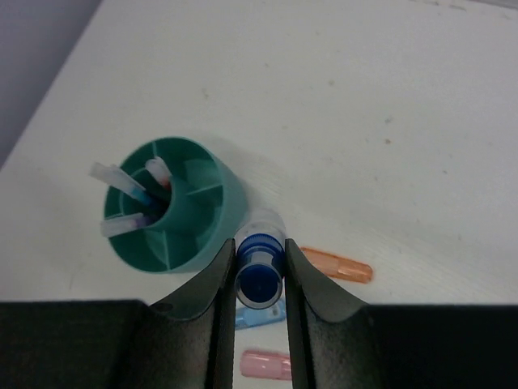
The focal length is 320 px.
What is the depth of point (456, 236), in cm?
33.1
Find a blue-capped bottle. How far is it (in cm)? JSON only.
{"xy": [260, 239], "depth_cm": 13.2}
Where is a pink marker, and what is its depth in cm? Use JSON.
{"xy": [260, 364], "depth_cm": 34.5}
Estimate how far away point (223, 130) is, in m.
0.429
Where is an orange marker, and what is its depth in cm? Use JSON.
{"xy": [335, 267], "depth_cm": 34.7}
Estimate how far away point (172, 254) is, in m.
0.338
